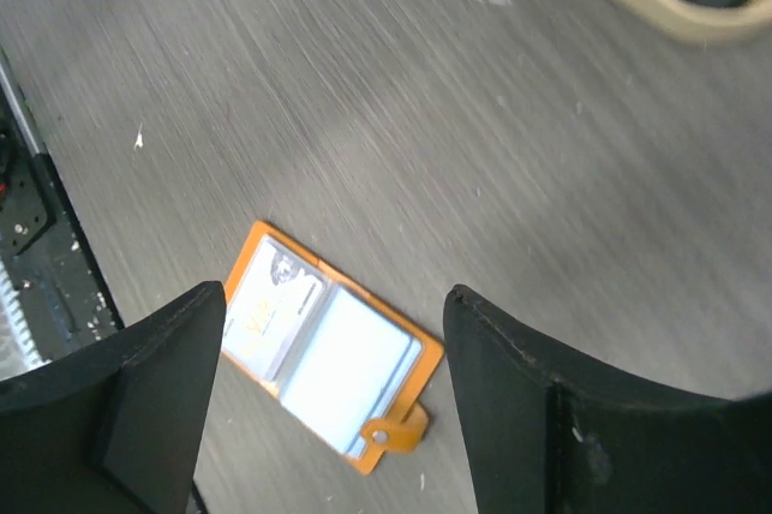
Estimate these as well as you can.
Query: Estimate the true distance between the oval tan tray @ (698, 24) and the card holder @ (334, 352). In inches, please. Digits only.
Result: 10.2
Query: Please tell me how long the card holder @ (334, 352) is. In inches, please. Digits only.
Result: 6.7
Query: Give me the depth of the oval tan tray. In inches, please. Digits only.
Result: 9.0
